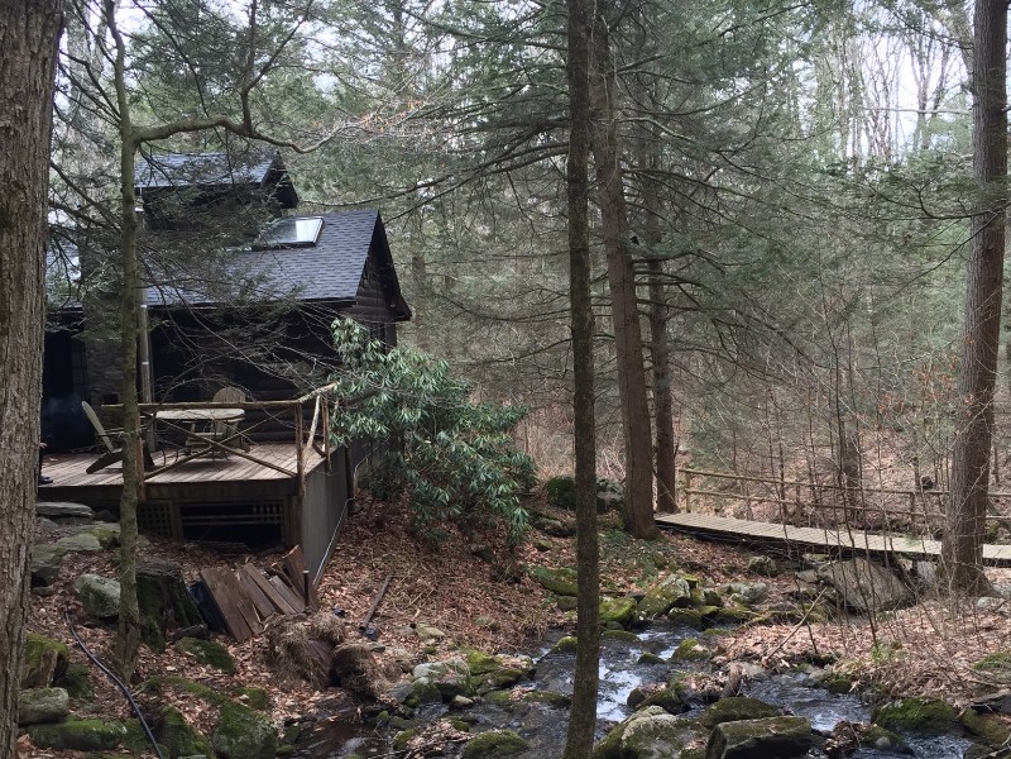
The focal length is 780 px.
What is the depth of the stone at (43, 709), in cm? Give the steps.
Endpoints: (17, 706), (69, 706)
True size ≈ 33.7 cm
Size in pixels = 69 − 17 = 52 px
Depth = focal length × true size / size in pixels = 780 × 33.7 / 52 = 505.5 cm
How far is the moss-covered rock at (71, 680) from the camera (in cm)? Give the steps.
Endpoints: (53, 683), (92, 683)
True size ≈ 28.5 cm
Size in pixels = 92 − 53 = 39 px
Depth = focal length × true size / size in pixels = 780 × 28.5 / 39 = 570.0 cm
